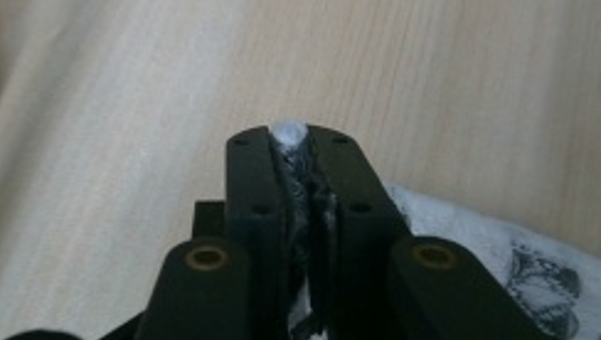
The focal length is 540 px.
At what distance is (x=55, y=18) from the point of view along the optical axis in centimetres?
13.3

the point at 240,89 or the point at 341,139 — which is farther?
the point at 240,89

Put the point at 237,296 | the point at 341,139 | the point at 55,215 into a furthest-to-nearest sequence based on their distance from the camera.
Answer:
the point at 55,215 > the point at 341,139 > the point at 237,296

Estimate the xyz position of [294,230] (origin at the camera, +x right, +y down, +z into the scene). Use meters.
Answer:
(-0.001, 0.010, 0.089)

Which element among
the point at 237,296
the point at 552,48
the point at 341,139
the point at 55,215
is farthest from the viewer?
the point at 552,48

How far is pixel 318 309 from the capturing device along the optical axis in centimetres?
8.8

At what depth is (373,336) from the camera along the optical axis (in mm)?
81

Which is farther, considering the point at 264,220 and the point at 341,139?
the point at 341,139

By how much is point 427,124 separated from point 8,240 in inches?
4.18

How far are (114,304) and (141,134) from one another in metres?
0.04

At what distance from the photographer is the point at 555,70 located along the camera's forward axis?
0.15 meters

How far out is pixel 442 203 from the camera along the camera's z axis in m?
0.12

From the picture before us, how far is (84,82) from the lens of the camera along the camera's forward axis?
0.13 metres

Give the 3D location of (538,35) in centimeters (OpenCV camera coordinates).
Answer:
(6.4, -3.7, 15.0)

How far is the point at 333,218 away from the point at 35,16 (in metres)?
0.10

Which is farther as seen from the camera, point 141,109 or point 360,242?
point 141,109

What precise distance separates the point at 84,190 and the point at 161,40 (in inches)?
1.71

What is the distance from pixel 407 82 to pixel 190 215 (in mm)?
65

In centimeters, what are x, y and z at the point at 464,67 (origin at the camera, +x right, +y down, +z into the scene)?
(4.3, -2.7, 14.5)

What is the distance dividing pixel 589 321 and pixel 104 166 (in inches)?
4.16

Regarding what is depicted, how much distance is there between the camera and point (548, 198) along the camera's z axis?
140 millimetres

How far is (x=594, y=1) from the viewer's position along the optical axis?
6.07 inches

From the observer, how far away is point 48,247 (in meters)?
0.12
